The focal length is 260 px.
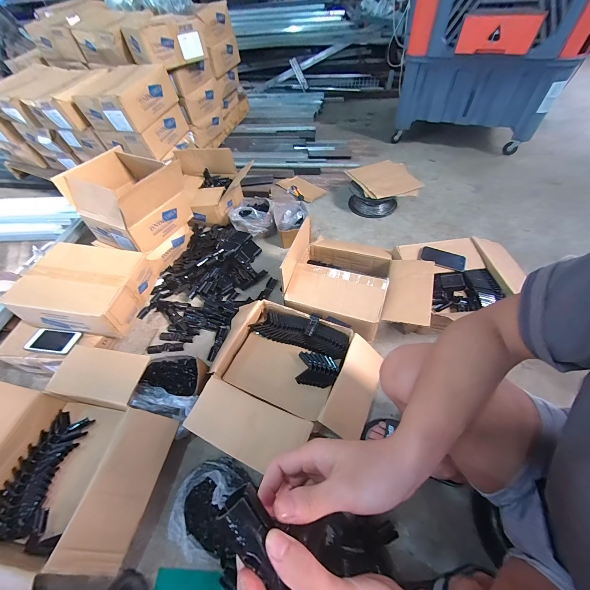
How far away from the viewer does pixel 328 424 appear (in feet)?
2.01

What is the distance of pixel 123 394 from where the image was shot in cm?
69.1

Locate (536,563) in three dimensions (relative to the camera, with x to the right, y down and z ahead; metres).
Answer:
(0.354, 0.394, 0.378)

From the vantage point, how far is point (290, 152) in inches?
61.99

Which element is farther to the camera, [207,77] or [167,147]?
[207,77]

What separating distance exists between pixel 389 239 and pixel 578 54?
124.2 cm

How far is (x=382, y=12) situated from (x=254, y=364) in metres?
2.73

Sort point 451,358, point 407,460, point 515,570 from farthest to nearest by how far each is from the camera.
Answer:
point 515,570, point 451,358, point 407,460

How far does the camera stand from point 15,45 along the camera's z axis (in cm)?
169.4

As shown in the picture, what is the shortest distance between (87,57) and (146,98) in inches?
23.73

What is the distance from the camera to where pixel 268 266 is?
3.601 feet

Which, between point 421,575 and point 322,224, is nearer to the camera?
point 421,575

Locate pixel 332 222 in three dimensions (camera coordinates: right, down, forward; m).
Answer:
(0.181, -0.353, 1.247)

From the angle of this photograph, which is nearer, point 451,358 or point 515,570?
point 451,358

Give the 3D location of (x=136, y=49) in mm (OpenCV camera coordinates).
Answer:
(-704, -1087, 1141)

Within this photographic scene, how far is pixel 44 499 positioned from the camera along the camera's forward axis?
0.63m

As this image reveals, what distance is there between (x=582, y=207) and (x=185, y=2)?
217.3cm

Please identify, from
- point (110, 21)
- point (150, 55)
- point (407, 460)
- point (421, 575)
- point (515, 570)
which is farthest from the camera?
point (110, 21)

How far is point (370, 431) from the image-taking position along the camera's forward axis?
0.69m

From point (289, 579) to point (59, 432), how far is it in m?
0.85

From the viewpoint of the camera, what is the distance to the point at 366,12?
1.92 metres

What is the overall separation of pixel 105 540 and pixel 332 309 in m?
0.75

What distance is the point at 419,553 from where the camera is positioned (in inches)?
22.25
